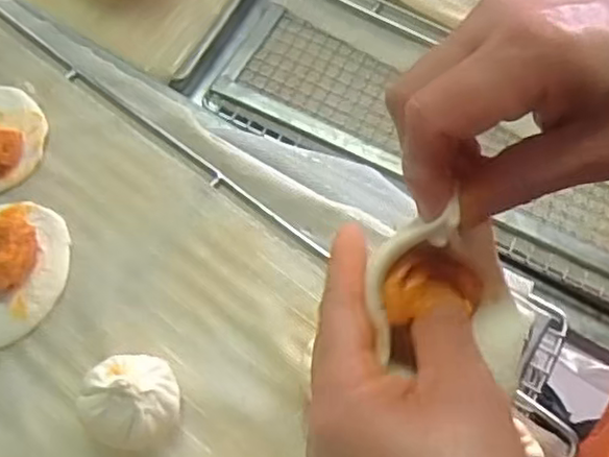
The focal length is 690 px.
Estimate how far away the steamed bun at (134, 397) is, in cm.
40.3
